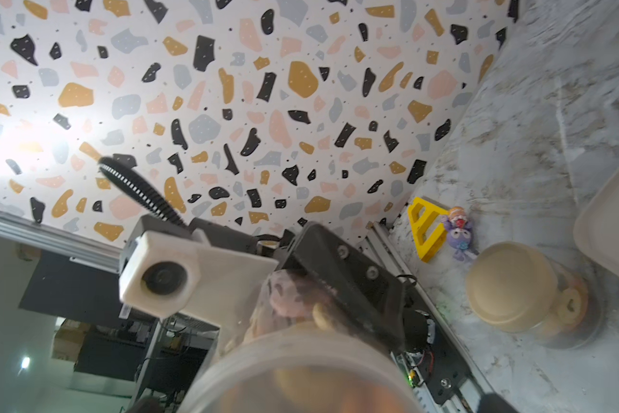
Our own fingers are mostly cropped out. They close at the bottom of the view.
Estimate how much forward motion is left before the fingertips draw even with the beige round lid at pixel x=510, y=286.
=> 7.6 inches
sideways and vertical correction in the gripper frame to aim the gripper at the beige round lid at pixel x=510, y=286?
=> right: 7.1 inches / down: 3.8 inches
